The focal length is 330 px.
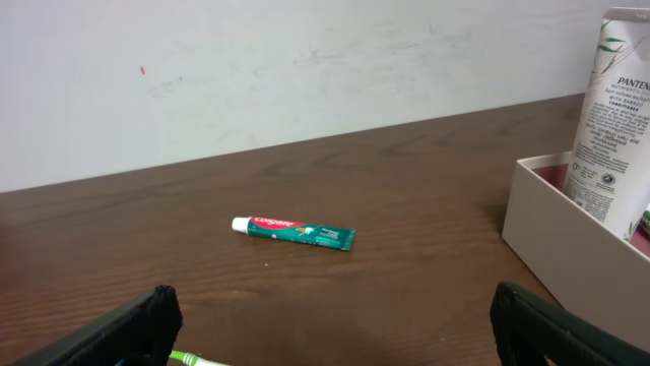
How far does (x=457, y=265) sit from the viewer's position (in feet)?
1.06

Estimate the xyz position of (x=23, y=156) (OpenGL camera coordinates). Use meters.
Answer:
(-0.534, 0.049, -0.572)

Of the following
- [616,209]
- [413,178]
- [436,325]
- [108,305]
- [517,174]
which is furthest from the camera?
[413,178]

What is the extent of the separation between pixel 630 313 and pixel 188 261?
1.274 ft

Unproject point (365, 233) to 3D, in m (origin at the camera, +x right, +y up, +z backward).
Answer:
(0.043, -0.057, -0.381)

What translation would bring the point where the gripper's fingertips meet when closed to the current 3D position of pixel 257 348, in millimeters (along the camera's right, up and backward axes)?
(-58, -104, -179)

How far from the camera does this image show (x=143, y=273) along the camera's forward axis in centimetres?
36.8

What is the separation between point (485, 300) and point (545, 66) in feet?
1.75

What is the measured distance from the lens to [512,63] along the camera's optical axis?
0.60 meters

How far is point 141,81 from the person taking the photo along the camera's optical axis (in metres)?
0.54

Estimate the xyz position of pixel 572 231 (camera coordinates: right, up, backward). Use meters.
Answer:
(0.179, -0.035, -0.239)

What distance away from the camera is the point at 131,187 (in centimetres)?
55.0

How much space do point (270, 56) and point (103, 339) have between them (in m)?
0.54

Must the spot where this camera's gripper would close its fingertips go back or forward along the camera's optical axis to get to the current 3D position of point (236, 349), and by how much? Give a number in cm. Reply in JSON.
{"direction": "forward", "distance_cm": 18.1}

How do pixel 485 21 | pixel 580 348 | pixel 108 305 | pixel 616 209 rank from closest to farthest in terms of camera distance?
pixel 580 348 → pixel 616 209 → pixel 108 305 → pixel 485 21

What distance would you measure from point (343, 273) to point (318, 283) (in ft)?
0.09

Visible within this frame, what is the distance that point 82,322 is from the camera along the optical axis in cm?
32.0

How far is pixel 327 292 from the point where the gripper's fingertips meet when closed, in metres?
0.23

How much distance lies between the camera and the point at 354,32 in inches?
21.32

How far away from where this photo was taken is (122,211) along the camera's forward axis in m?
0.49

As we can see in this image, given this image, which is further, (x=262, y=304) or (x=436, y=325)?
(x=262, y=304)

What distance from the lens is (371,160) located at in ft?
1.74

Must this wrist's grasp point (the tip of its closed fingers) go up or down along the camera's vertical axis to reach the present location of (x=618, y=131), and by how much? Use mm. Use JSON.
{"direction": "up", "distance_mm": 67}

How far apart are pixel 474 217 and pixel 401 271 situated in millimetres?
121

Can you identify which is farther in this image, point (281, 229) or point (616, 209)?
point (281, 229)

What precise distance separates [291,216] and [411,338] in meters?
0.21

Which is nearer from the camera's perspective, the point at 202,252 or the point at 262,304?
the point at 262,304
